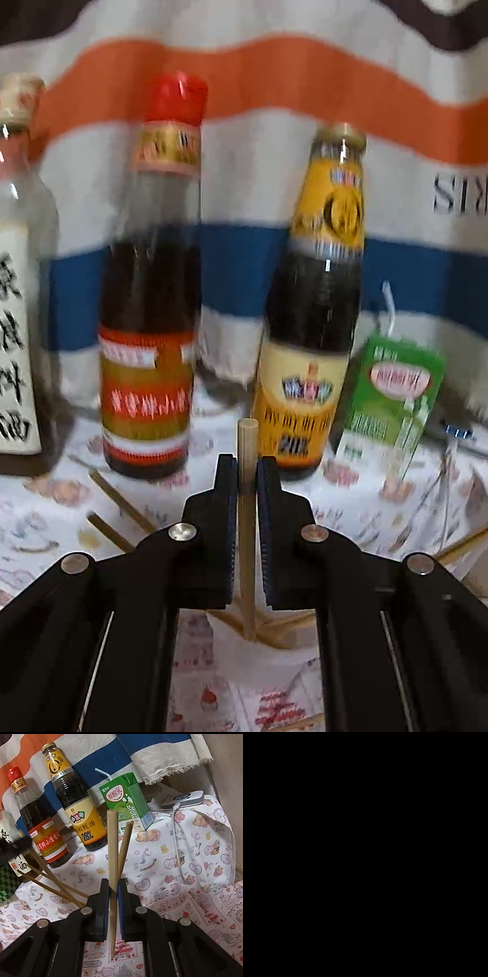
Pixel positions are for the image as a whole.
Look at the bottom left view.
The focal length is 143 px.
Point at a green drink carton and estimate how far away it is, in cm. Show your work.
Pixel: (128, 802)
Edges: (114, 778), (138, 831)
Size in the image = √((138 - 114)² + (831 - 778)²) = 58 px
True size ≈ 10.6 cm
Distance = focal length · true size / size in the image = 143 · 10.6 / 58 = 26.1 cm
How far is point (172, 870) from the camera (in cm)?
28.3
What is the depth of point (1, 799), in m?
0.270
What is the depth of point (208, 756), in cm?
17.0
